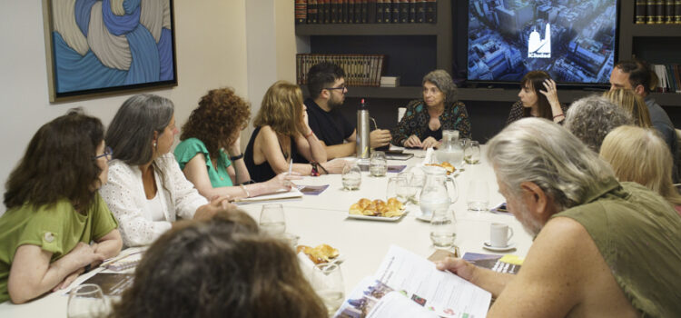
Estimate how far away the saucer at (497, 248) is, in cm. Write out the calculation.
Edge pixels: (482, 246), (517, 247)
Actual span ≈ 11.6 cm
Span in pixels = √((517 - 482)² + (247 - 246)²) = 35 px
Focal length ≈ 650 px
Depth = focal length · actual span / span in pixels = 650 · 11.6 / 35 = 215.4 cm
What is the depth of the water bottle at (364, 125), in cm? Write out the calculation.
Edge pixels: (363, 98), (363, 159)
Actual span ≈ 38.7 cm
Span in pixels = 159 - 98 = 61 px
Depth = focal length · actual span / span in pixels = 650 · 38.7 / 61 = 412.4 cm
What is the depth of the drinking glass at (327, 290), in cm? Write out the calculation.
Edge pixels: (323, 264), (331, 317)
Actual span ≈ 12.3 cm
Span in pixels = √((331 - 323)² + (317 - 264)²) = 54 px
Depth = focal length · actual span / span in pixels = 650 · 12.3 / 54 = 148.1 cm
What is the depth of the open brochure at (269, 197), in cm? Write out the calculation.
Edge pixels: (238, 204), (301, 191)
Actual span ≈ 28.9 cm
Span in pixels = √((301 - 238)² + (204 - 191)²) = 64 px
Depth = focal length · actual span / span in pixels = 650 · 28.9 / 64 = 293.5 cm
